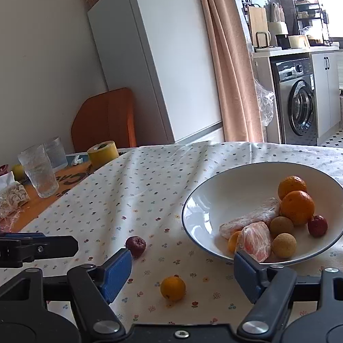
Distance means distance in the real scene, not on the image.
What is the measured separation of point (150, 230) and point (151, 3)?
1031 mm

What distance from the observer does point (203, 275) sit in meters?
0.258

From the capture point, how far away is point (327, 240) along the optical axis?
0.219m

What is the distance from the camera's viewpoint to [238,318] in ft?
0.653

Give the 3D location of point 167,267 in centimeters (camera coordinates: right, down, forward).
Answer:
(-0.6, 11.3, 28.4)

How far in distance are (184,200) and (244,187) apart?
95mm

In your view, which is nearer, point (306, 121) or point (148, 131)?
point (148, 131)

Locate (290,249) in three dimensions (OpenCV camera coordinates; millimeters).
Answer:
(122, 78, 231)

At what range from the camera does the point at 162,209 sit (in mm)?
403

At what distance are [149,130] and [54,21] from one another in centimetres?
90.0

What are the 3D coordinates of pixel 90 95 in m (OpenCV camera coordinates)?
(-0.491, -0.464, 1.437)

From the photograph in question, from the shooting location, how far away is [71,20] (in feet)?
4.070

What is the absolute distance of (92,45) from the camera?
4.455 ft

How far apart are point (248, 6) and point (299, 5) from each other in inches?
52.39

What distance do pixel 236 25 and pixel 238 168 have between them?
112.1 centimetres

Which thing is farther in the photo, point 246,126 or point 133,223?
point 246,126

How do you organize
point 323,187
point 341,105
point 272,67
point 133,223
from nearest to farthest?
point 323,187 → point 133,223 → point 272,67 → point 341,105

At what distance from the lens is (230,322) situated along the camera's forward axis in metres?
0.198

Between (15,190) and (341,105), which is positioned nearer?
(15,190)

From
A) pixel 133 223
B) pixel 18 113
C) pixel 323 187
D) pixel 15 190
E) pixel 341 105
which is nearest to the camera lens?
pixel 323 187

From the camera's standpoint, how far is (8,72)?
3.619ft

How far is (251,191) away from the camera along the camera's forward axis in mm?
358

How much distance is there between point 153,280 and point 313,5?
9.722 ft
